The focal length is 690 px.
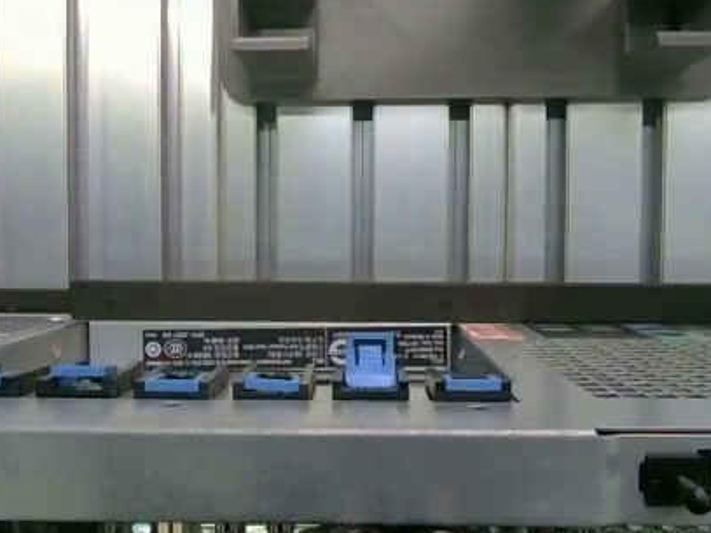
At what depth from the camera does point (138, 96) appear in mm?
284

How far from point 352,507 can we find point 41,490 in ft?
0.18

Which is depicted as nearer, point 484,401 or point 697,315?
point 484,401

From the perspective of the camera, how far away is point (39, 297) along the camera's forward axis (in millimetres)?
280

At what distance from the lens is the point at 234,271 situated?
0.28 m

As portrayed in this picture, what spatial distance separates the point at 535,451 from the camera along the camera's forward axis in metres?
0.12

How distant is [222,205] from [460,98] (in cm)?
10.7

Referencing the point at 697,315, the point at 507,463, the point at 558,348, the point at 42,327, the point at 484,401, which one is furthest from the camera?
the point at 697,315

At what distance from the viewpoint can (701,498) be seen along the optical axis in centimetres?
10.6

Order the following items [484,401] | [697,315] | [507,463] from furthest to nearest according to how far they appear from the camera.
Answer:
[697,315], [484,401], [507,463]

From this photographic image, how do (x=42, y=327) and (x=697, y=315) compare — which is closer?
(x=42, y=327)

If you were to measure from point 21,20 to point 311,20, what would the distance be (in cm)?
12.3

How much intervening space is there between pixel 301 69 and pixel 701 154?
167mm

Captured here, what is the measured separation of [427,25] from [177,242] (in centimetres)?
13.5

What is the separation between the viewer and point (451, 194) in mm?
285

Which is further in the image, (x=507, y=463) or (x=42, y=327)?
(x=42, y=327)

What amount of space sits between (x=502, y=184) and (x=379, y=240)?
5.5 cm

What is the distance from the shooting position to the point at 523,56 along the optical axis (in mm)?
277

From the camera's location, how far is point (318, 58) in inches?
10.78

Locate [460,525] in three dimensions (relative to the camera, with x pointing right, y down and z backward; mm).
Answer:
(18, 44, -116)

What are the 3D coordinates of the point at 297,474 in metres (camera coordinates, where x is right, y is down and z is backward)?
(-0.010, 0.035, -0.117)

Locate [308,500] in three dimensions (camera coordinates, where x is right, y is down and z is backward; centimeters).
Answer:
(-0.8, 4.0, -11.7)

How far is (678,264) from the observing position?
284mm
